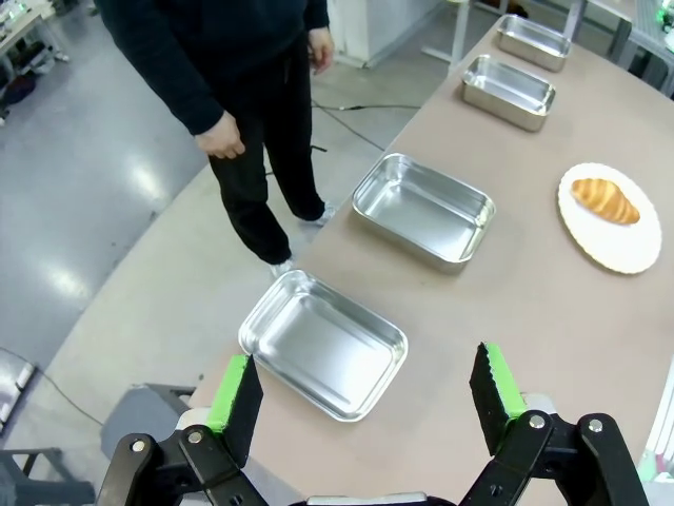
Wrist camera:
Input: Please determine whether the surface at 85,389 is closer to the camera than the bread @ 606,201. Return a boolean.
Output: false
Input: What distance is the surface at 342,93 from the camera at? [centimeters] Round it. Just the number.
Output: 202
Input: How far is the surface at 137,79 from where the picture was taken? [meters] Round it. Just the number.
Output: 2.35
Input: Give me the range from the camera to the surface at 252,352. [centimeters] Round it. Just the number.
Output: 47
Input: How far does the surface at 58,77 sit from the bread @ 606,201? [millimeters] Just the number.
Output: 4104
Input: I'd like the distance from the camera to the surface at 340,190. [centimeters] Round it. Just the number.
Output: 172
